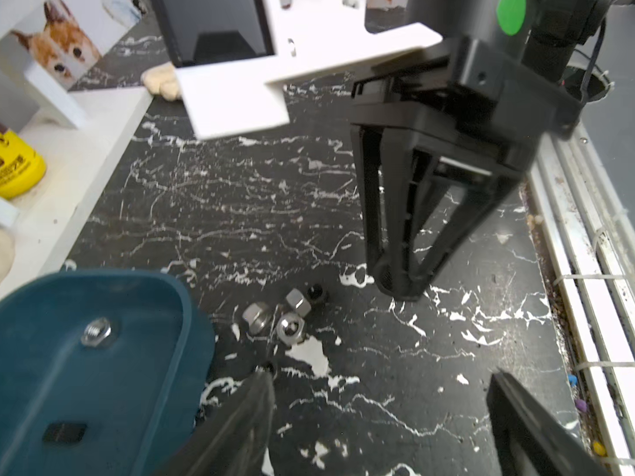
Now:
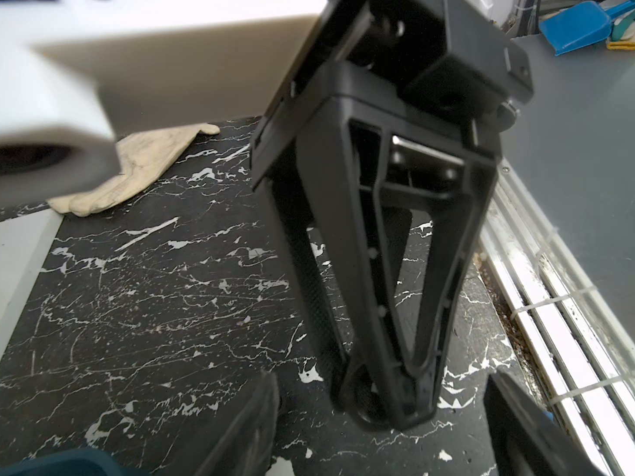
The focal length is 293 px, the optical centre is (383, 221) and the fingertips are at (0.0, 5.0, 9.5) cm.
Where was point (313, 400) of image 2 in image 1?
[349, 300]
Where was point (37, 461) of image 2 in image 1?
[128, 272]
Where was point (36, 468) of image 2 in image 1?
[127, 276]
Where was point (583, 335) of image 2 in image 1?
[629, 316]
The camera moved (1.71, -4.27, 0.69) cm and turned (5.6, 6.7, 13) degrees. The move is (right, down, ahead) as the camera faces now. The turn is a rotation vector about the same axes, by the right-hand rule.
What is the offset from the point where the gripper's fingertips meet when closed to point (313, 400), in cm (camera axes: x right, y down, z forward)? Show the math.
Same point in image 1: (349, 300)
Lens distortion: small, but non-square pixels can throw off triangulation
Depth: about 26.0 cm
Right of the camera: about -6.1 cm
Down from the camera: about 14.9 cm
From the fingertips = (right, down, depth) - fingertips = (-6.1, 14.9, 26.0) - (0.0, 5.0, 9.5) = (-6.1, 9.9, 16.5) cm
Between the fingers? no
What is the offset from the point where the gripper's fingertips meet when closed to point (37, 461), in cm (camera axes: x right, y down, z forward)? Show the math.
Same point in image 1: (128, 272)
Lens distortion: small, but non-square pixels can throw off triangulation
Depth: about 19.1 cm
Right of the camera: about -22.5 cm
Down from the camera: about 14.8 cm
From the fingertips = (right, down, depth) - fingertips = (-22.5, 14.8, 19.1) - (0.0, 5.0, 9.5) = (-22.5, 9.8, 9.6) cm
Between the fingers? no
